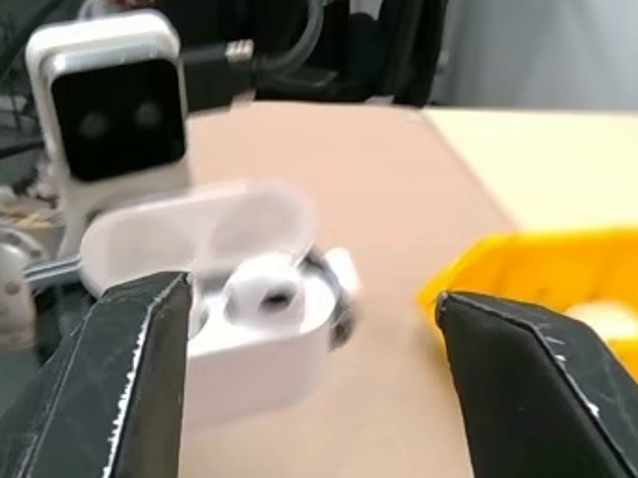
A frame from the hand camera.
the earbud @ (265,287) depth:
15.0 centimeters.
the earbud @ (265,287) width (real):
1.6 centimeters.
